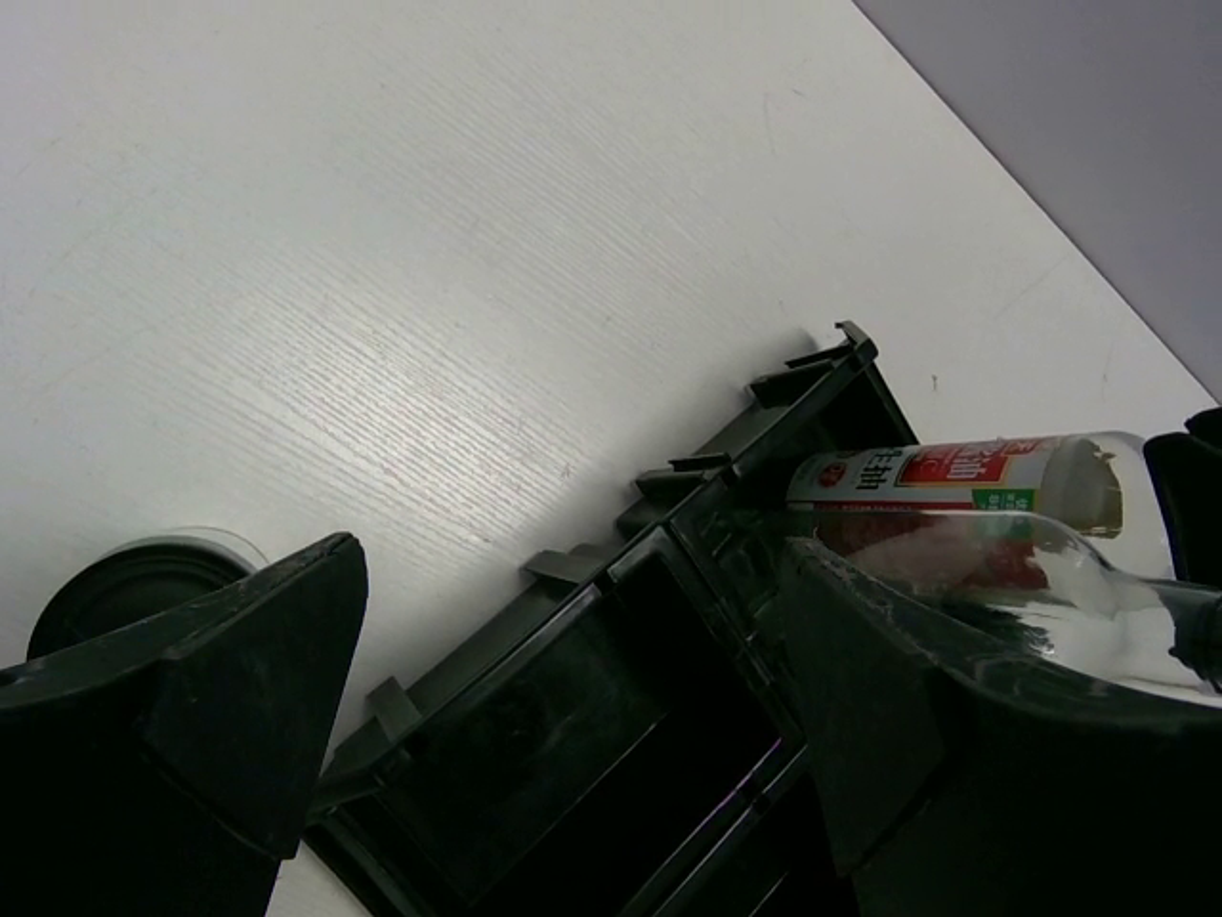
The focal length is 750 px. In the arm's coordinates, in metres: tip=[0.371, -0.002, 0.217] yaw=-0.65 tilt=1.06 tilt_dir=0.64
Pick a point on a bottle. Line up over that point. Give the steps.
Bottle: pixel (1089, 482)
Where the gripper would land: (382, 546)
Gap right in the picture ≈ 0.195 m
Gap up in the picture ≈ 0.023 m
Picture right, in the arm's axes = (cos(yaw), sin(yaw)) = (cos(-0.65), sin(-0.65)) = (0.796, -0.605)
Picture up, in the arm's axes = (-sin(yaw), cos(yaw)) = (0.605, 0.796)
Move = gap right × picture right + gap up × picture up = 0.195 × (0.796, -0.605) + 0.023 × (0.605, 0.796) = (0.169, -0.100) m
New position = tip + move = (0.371, -0.002) + (0.169, -0.100) = (0.540, -0.102) m
Distance to move = √(0.169² + (-0.100)²) = 0.196 m
Already lined up (within 0.02 m)? 0.196 ≥ 0.02, so no
